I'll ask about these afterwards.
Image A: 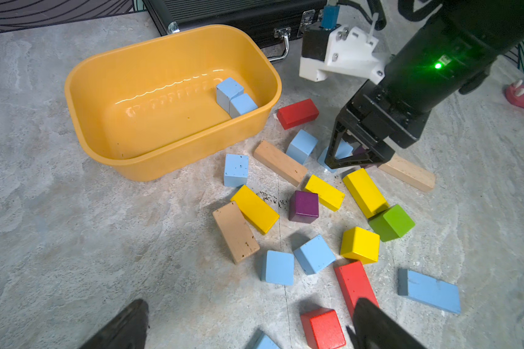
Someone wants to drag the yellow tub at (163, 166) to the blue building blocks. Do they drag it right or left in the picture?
Right.

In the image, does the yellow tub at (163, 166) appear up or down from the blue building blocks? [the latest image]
Up.

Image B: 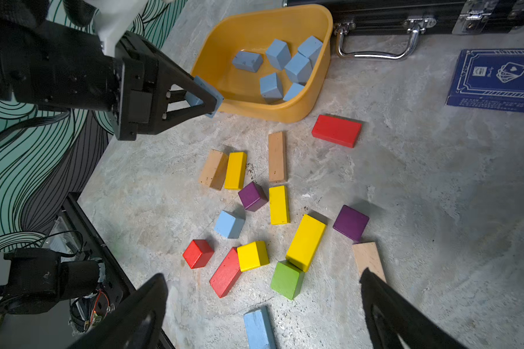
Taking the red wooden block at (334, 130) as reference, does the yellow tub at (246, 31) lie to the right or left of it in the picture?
Left.

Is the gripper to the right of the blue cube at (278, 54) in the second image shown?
No.

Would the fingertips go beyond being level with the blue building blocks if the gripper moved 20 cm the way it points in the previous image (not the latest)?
Yes.

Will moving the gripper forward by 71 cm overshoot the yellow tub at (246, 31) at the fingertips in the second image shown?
Yes.

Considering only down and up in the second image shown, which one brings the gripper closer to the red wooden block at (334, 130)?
Up.

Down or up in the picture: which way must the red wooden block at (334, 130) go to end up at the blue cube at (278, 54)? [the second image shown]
Up.

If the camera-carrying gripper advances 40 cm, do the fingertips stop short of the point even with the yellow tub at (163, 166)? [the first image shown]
No.

